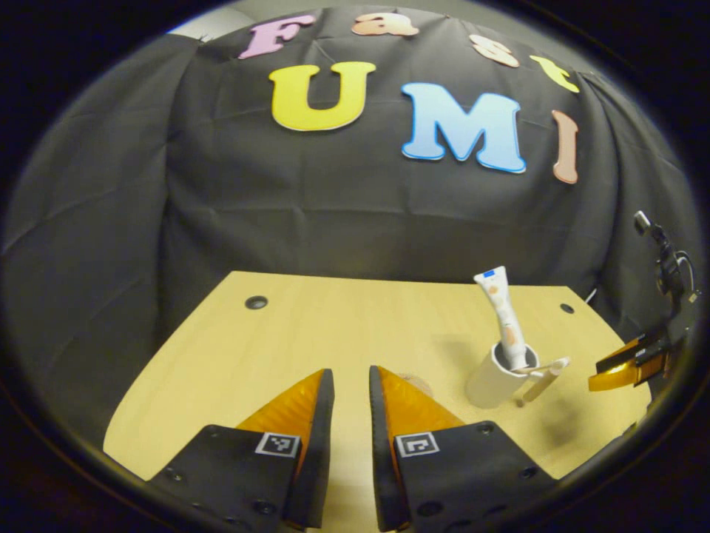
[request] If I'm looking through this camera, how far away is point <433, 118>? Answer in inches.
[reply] 23.0 in
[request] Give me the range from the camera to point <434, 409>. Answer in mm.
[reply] 87 mm
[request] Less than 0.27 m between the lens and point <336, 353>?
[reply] no
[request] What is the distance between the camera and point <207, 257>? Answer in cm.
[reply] 78.6 cm
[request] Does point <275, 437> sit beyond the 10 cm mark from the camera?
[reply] no
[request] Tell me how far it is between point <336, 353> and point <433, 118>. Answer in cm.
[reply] 79.5 cm
